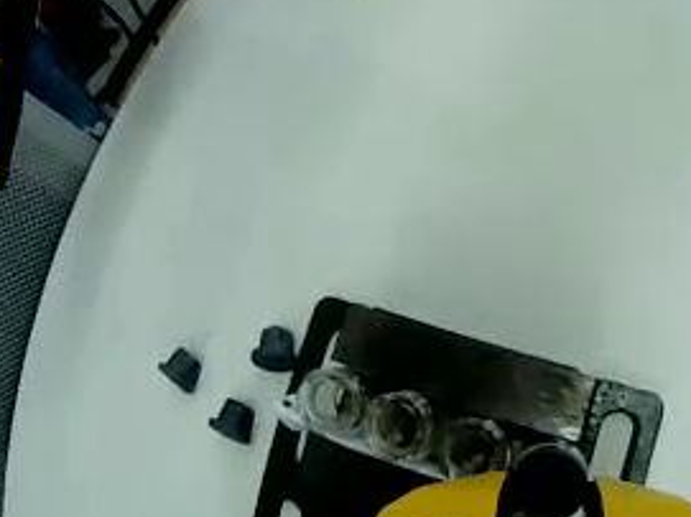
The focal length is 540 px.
Q: Find which of the point at (628, 184) and the point at (235, 263) lies farther from the camera. Answer in JSON.
A: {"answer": "point at (235, 263)"}
Q: Quick one: depth of the point at (337, 314)? Use inches. Answer in JSON.
A: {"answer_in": 8.5}
Q: is the camera less than 7 inches away from the point at (136, 500)
Answer in JSON.
A: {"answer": false}
Q: When you look at this picture and think about how far things are from the camera, which would you say is nearer, the point at (144, 87) or the point at (146, 291)? Answer in JSON.
A: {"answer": "point at (146, 291)"}
